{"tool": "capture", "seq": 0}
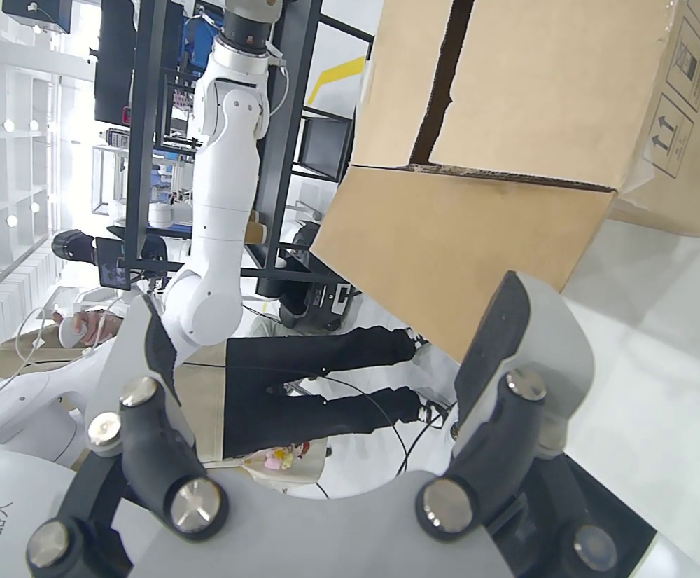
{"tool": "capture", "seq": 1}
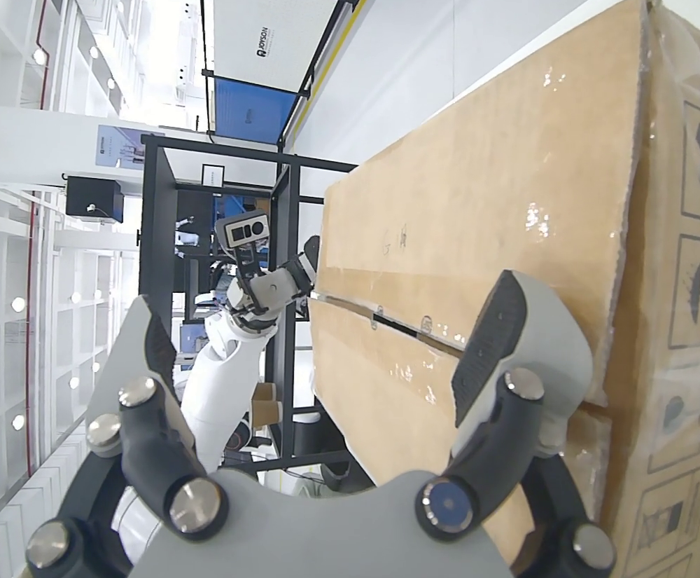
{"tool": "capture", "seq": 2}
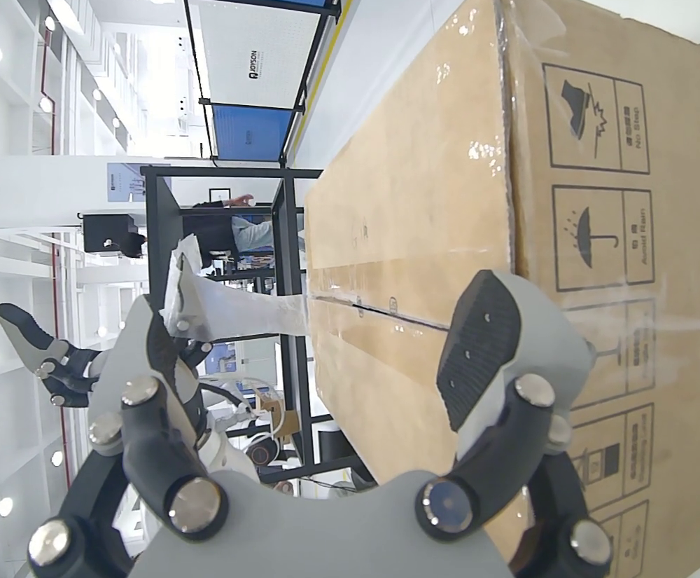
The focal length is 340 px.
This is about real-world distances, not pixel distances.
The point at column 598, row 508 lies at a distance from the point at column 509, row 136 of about 15 cm.
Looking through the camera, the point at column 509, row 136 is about 11 cm away.
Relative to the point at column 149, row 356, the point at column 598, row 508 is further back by 5 cm.
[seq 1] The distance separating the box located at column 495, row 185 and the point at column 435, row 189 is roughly 4 cm.
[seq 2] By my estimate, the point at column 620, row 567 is 14 cm from the camera.
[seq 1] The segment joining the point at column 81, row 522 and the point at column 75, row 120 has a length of 394 cm.
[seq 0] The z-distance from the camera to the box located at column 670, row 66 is 15 cm.
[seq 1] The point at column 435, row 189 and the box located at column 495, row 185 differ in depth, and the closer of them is the box located at column 495, row 185.
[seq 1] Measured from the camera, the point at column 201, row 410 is 51 cm away.
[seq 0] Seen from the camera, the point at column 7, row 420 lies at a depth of 36 cm.
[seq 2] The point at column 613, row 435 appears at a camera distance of 13 cm.
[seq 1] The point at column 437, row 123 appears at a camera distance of 19 cm.
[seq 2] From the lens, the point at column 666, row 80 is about 13 cm away.
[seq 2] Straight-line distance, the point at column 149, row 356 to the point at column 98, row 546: 4 cm.
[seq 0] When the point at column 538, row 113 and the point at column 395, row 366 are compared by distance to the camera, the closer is the point at column 538, row 113.
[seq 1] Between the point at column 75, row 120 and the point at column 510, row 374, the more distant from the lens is the point at column 75, row 120.
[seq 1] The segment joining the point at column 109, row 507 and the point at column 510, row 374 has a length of 9 cm.
